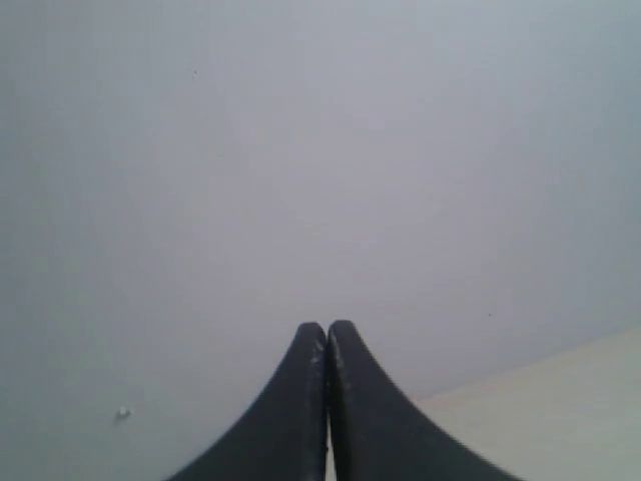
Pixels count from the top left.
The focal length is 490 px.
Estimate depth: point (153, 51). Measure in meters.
About 0.632 m.
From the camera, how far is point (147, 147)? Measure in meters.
About 0.656 m from the camera.
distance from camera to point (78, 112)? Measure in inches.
That's 25.8 in.
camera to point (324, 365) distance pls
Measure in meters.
It's about 0.099 m away.
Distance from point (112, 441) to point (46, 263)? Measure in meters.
Around 0.284 m, point to point.
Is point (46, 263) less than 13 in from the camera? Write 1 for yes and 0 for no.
0
